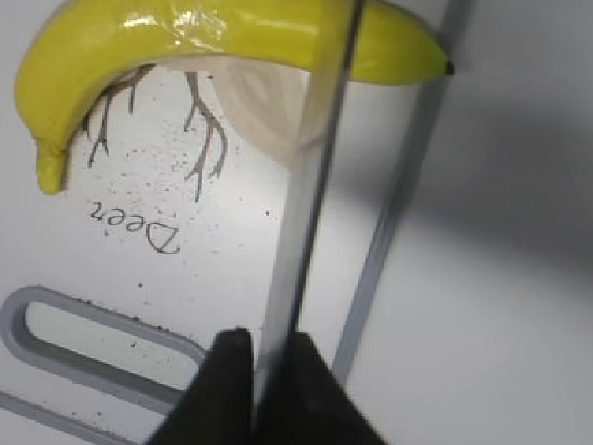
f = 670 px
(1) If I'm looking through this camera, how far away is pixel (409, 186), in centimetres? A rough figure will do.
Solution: approx. 29 centimetres
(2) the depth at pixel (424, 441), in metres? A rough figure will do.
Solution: approx. 0.32 metres
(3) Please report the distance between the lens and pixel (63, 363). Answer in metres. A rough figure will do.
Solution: approx. 0.33 metres
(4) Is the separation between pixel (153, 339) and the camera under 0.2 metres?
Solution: no
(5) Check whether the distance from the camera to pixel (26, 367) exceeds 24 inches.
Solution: no
